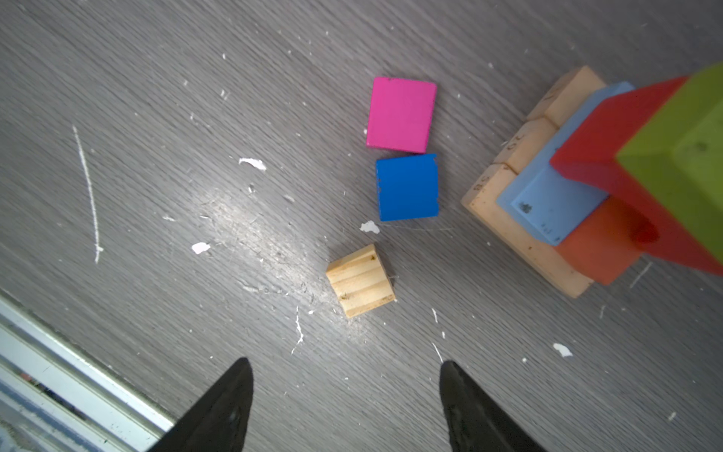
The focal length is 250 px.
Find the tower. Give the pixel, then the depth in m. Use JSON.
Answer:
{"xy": [548, 204], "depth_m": 0.108}

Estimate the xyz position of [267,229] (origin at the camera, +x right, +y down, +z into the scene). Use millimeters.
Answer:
(-48, 2, 149)

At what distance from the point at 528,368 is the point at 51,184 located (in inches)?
12.20

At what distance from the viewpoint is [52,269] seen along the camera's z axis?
16.7cm

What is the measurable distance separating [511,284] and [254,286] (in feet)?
0.50

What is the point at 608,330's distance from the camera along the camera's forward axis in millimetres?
145

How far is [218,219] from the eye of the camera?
0.495 feet

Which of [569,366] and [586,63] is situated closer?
[586,63]

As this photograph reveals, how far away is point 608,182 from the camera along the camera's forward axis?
0.278 feet

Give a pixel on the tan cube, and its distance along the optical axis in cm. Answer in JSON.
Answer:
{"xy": [360, 281], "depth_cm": 13.6}

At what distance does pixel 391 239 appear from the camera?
0.14 m

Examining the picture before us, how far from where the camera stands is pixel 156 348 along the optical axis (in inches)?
6.81

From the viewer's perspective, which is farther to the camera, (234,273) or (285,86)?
(234,273)

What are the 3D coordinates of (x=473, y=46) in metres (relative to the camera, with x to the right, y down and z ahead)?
(0.060, -0.081, 0.122)

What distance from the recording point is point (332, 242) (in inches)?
5.80

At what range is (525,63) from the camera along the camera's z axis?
0.12 m

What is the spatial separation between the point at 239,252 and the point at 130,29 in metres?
0.12

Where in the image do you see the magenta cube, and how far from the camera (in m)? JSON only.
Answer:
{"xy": [401, 113], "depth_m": 0.118}

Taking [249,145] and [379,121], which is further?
[249,145]

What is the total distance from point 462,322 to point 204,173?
171mm
